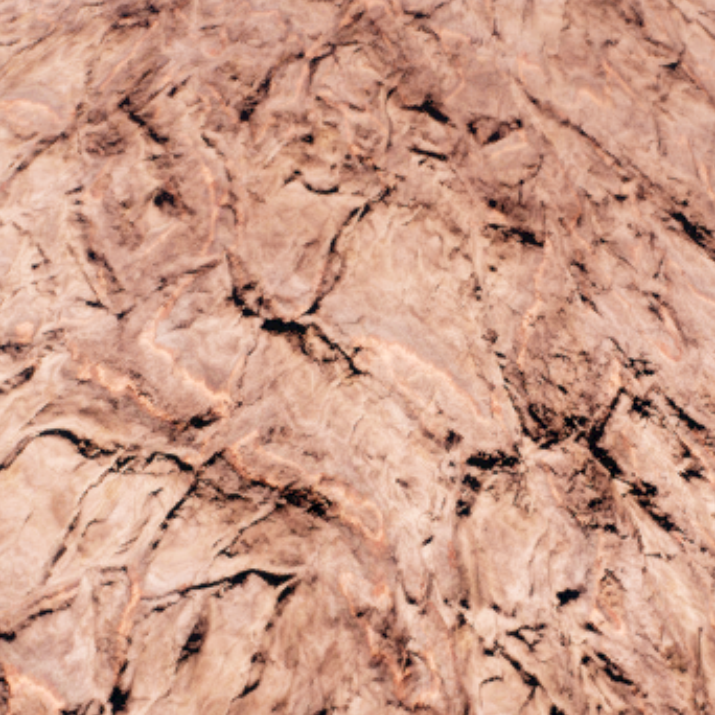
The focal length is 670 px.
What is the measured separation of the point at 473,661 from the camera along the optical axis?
232cm

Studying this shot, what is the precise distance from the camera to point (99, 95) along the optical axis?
4944mm

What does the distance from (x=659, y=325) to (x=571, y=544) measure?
1286mm

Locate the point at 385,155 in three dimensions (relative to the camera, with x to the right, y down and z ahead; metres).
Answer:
(0.19, -1.13, 4.01)

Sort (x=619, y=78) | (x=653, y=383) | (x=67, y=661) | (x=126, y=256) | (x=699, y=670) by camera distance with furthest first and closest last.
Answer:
(x=619, y=78) → (x=126, y=256) → (x=653, y=383) → (x=67, y=661) → (x=699, y=670)

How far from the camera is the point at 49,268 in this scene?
3.89 metres

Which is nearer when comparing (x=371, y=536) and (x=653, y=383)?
(x=371, y=536)

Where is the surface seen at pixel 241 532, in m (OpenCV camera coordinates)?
(-0.45, 0.71, 2.74)

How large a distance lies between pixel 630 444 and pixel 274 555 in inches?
62.6

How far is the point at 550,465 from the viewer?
9.09 feet

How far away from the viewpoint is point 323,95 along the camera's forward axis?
14.5ft

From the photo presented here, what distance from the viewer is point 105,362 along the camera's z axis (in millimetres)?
3385

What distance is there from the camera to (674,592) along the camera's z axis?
94.8 inches

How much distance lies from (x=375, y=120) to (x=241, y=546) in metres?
2.68

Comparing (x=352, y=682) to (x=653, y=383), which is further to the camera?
(x=653, y=383)

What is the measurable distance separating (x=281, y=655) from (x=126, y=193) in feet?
9.27

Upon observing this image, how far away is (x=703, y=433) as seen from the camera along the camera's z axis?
281 cm

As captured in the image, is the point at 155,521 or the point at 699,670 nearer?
the point at 699,670

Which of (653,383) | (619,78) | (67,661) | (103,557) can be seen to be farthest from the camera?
(619,78)

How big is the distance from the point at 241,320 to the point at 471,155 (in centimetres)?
163

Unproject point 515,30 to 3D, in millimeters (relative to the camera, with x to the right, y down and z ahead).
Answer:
(1057, -2105, 4496)

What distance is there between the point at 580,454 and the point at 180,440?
1741mm

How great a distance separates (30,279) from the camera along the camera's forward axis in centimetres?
387
